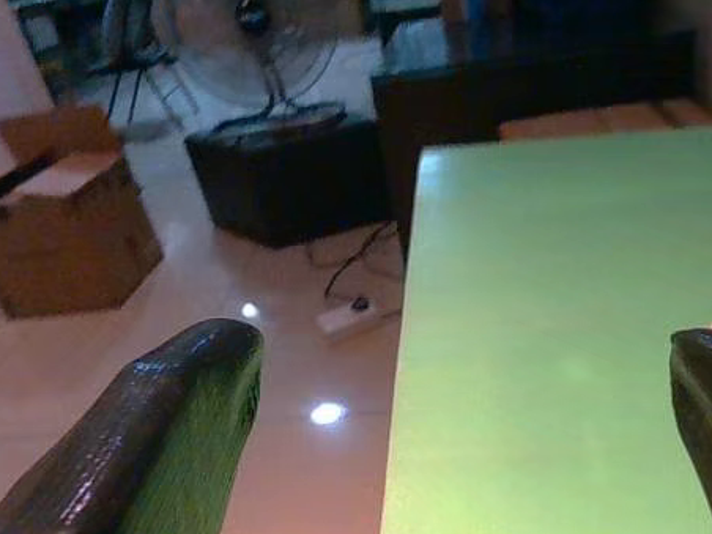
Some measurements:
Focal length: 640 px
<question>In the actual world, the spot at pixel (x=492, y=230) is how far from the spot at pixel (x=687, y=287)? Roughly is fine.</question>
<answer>About 0.16 metres</answer>
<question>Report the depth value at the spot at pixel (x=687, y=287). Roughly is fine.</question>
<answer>About 0.42 metres</answer>
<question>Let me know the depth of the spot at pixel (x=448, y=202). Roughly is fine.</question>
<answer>About 0.59 metres</answer>
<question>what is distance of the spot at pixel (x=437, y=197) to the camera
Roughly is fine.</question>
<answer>About 0.60 metres</answer>
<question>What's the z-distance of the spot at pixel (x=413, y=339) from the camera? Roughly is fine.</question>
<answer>About 0.42 metres</answer>
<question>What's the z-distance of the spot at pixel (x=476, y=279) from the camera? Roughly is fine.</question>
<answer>About 0.47 metres</answer>
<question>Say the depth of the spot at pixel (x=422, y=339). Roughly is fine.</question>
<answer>About 0.42 metres</answer>
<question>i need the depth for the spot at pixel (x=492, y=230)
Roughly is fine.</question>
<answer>About 0.53 metres</answer>
